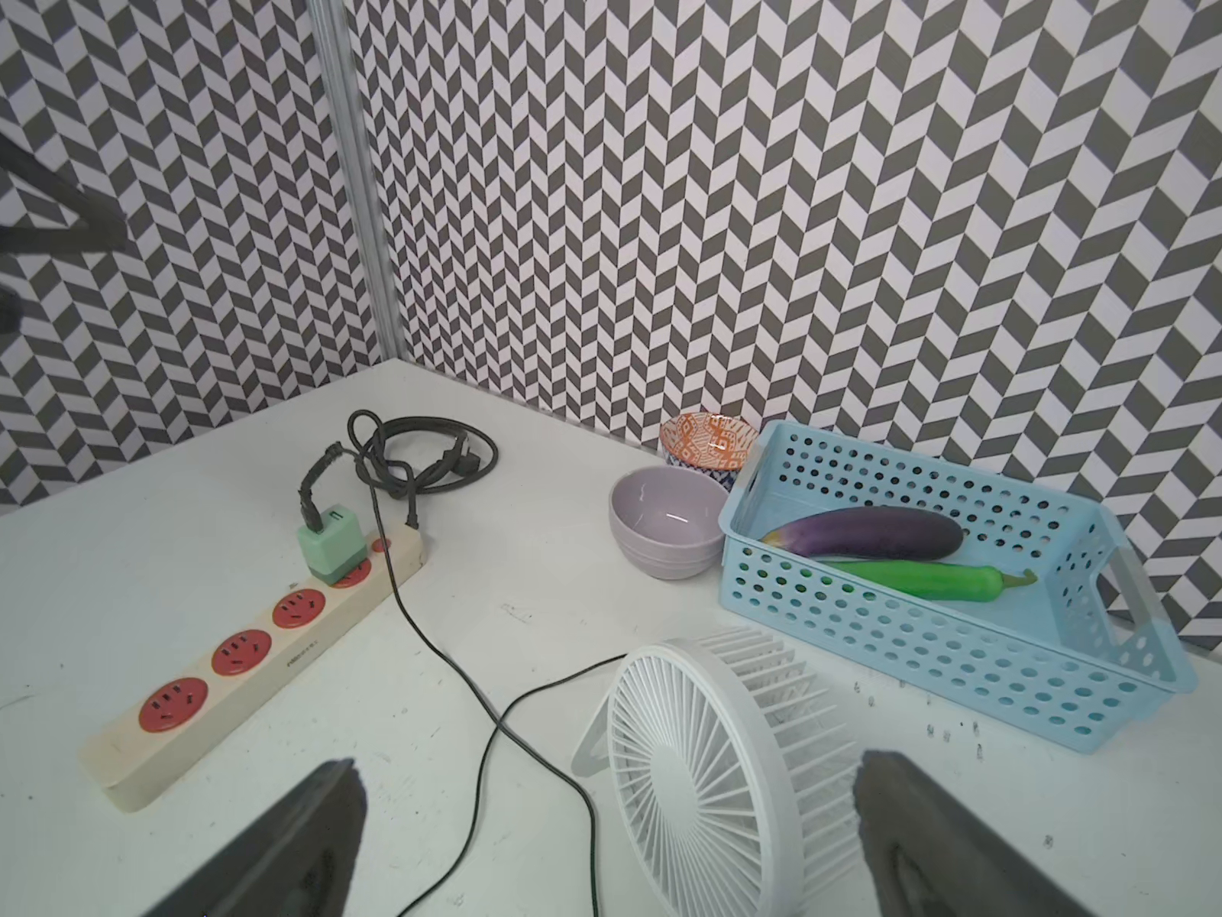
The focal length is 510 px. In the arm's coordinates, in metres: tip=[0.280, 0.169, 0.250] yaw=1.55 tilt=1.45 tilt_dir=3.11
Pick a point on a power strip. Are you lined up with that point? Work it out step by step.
Power strip: at (161, 737)
Where the gripper would land, going straight down: below the picture
Offset right in the picture ≈ -0.247 m
Offset up in the picture ≈ 0.127 m
Picture right, in the arm's axes = (cos(yaw), sin(yaw)) = (cos(1.55), sin(1.55)) = (0.021, 1.000)
Picture up, in the arm's axes = (-sin(yaw), cos(yaw)) = (-1.000, 0.021)
Move = offset right × picture right + offset up × picture up = -0.247 × (0.021, 1.000) + 0.127 × (-1.000, 0.021) = (-0.132, -0.244) m
New position = tip + move = (0.280, 0.169) + (-0.132, -0.244) = (0.148, -0.075) m
Distance to move = √((-0.132)² + (-0.244)²) = 0.277 m
Lined up (within 0.02 m)? 0.277 ≥ 0.02, so no
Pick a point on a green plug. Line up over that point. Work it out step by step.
Green plug: at (334, 549)
Where the gripper would land, going straight down: below the picture
Offset right in the picture ≈ -0.184 m
Offset up in the picture ≈ 0.260 m
Picture right, in the arm's axes = (cos(yaw), sin(yaw)) = (cos(1.55), sin(1.55)) = (0.021, 1.000)
Picture up, in the arm's axes = (-sin(yaw), cos(yaw)) = (-1.000, 0.021)
Move = offset right × picture right + offset up × picture up = -0.184 × (0.021, 1.000) + 0.260 × (-1.000, 0.021) = (-0.264, -0.179) m
New position = tip + move = (0.280, 0.169) + (-0.264, -0.179) = (0.016, -0.010) m
Distance to move = √((-0.264)² + (-0.179)²) = 0.319 m
Lined up before moving (within 0.02 m)? 0.319 ≥ 0.02, so no
